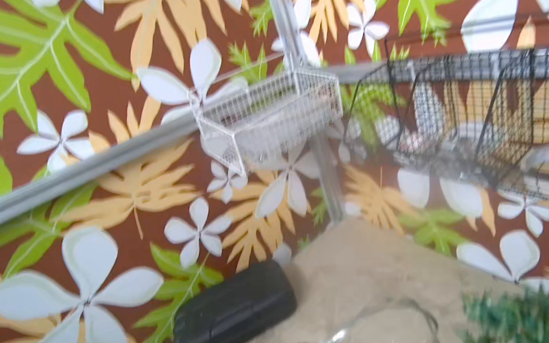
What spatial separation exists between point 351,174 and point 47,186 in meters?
0.634

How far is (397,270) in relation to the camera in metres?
0.666

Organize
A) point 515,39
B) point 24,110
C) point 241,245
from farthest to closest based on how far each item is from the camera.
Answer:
point 241,245 > point 24,110 > point 515,39

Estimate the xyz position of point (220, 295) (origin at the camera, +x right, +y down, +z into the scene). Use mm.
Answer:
(-113, 252, 702)

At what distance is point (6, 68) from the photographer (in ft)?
1.703

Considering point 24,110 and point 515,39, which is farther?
point 24,110

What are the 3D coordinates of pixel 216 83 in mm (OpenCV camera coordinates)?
(-117, -172, 695)

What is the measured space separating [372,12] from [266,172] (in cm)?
41.1

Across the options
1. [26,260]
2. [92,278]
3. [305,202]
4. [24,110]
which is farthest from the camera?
[305,202]

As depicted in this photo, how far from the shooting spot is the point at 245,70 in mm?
725

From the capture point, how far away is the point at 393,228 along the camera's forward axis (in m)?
0.786

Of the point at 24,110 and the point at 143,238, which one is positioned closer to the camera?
the point at 24,110

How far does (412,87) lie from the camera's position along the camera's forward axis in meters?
0.550

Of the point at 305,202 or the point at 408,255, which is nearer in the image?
the point at 408,255

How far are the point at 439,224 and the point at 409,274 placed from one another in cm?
12.0

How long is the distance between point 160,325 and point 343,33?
69.9 cm

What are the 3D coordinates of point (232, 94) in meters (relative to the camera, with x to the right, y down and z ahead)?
(-0.085, -0.153, 0.701)

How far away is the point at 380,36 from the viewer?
0.565 metres

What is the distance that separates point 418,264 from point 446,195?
158 mm

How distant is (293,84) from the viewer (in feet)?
2.521

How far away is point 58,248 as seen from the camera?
0.594 meters

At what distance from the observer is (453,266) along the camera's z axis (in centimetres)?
62.1

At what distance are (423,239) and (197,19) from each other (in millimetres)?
661
